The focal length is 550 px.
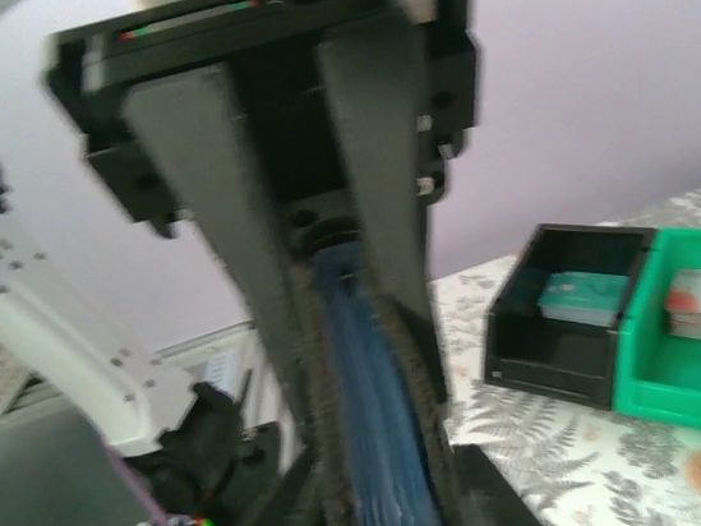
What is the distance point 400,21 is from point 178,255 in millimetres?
659

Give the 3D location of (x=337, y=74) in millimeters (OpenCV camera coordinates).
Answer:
(-2, -38, 111)

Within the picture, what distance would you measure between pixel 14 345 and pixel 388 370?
14.43 inches

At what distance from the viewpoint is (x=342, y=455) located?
8.6cm

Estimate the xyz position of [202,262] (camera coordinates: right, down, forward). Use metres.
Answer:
(-0.192, 0.000, 0.732)

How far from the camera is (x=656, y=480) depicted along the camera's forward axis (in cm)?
39.2

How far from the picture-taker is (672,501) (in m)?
0.38

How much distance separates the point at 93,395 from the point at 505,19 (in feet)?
1.74

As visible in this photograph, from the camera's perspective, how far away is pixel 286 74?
0.12 m

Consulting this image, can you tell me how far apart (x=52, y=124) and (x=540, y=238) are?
544mm

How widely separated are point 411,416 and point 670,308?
47.0 centimetres

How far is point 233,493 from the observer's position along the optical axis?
490 mm

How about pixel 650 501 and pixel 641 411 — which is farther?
pixel 641 411

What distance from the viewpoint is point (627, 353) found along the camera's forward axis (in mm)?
415

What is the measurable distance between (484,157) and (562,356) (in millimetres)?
268

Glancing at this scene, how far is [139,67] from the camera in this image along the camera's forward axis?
116 millimetres

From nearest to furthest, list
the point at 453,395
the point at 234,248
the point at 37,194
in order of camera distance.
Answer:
the point at 234,248, the point at 453,395, the point at 37,194

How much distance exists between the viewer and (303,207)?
138 millimetres

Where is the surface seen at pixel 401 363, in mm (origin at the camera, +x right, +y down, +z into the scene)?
(9, 17, 95)

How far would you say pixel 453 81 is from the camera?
150 millimetres

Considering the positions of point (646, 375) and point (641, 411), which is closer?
point (641, 411)

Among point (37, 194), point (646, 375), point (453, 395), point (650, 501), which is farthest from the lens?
point (37, 194)
